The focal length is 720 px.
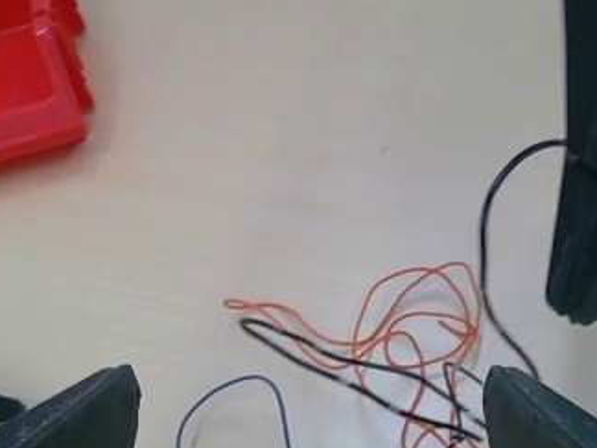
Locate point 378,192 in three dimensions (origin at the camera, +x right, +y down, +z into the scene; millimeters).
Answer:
(49, -18, 441)

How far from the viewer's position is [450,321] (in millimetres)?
380

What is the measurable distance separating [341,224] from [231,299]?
8.0 cm

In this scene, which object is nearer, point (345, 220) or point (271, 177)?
point (345, 220)

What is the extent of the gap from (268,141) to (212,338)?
0.15 m

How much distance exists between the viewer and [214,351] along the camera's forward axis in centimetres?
39.3

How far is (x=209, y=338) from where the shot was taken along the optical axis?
39.8cm

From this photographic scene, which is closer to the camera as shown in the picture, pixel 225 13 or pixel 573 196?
pixel 573 196

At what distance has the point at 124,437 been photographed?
13.8cm

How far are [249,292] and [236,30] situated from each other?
0.23 meters

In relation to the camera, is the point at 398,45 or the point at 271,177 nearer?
the point at 271,177

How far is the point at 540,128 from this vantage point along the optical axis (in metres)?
0.45

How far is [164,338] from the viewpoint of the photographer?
0.40 metres

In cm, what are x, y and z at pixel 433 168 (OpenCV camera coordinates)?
(8.3, -3.3, 44.6)

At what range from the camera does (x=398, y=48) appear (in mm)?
517

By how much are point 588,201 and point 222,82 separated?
0.39m

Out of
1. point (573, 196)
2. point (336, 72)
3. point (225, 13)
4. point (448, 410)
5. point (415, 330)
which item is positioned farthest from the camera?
point (225, 13)

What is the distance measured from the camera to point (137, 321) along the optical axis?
0.41 metres

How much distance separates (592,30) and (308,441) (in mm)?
251

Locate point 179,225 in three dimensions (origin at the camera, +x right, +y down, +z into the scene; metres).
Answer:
(-0.073, 0.002, 0.450)

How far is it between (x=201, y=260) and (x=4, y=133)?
15.4 centimetres

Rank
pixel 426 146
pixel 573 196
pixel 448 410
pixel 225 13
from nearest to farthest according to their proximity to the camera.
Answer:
1. pixel 573 196
2. pixel 448 410
3. pixel 426 146
4. pixel 225 13

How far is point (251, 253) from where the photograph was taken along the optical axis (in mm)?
429
